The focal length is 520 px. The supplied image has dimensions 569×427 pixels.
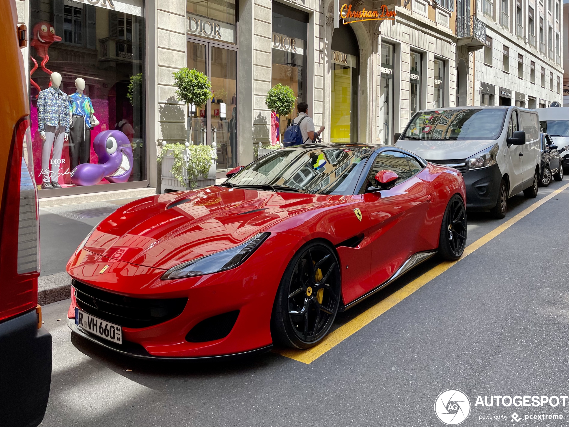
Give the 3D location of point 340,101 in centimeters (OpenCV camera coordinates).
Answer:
(186, -374, 1733)

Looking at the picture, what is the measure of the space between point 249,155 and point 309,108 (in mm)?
2979

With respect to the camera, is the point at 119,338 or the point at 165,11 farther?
the point at 165,11

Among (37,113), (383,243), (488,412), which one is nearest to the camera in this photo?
(488,412)

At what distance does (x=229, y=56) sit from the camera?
12.4 m

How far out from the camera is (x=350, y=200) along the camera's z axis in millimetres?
3932

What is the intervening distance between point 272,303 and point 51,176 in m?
7.27

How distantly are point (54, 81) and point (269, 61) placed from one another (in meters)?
5.58

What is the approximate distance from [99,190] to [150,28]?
337 centimetres

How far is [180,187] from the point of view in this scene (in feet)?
31.9

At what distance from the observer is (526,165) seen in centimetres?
988

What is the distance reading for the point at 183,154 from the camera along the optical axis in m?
9.70

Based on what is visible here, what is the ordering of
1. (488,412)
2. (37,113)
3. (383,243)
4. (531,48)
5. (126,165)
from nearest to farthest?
1. (488,412)
2. (383,243)
3. (37,113)
4. (126,165)
5. (531,48)

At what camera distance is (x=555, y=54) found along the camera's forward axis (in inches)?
1980

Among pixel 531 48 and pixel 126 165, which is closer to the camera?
pixel 126 165

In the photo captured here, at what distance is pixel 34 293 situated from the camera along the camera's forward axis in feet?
6.40

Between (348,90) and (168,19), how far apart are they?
28.2 feet

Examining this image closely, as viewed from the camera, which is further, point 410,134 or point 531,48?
point 531,48

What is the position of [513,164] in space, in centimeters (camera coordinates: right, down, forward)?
(392, -84, 889)

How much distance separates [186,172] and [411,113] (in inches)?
593

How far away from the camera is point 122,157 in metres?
10.2

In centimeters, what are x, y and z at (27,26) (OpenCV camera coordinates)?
(-420, -306, 849)

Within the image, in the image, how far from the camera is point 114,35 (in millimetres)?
9883
